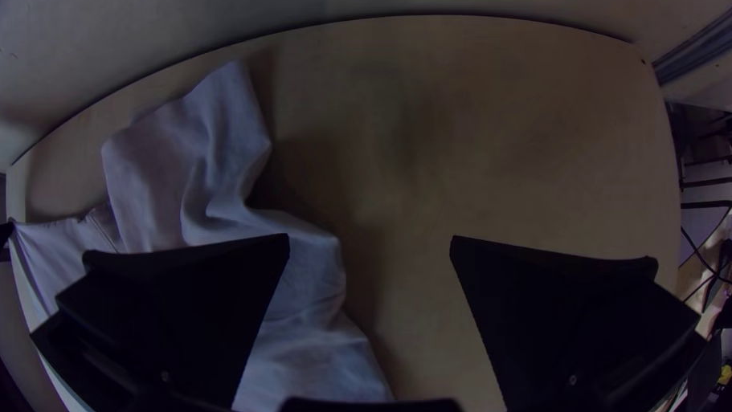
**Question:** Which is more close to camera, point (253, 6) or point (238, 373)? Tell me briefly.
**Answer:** Point (238, 373) is nearer the lens.

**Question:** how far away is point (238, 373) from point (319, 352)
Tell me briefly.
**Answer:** roughly 90 millimeters

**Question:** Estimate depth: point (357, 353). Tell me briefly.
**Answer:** Around 151 millimeters.

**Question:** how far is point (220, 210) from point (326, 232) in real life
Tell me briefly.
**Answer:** My estimate is 62 millimeters.

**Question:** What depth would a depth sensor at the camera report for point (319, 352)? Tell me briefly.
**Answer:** It's 152 millimeters away.

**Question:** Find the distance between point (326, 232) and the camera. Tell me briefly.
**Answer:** That's 142 millimeters.

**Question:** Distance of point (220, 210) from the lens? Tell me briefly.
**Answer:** About 141 millimeters from the camera.

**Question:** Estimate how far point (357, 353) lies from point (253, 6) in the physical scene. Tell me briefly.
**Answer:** Around 231 millimeters.

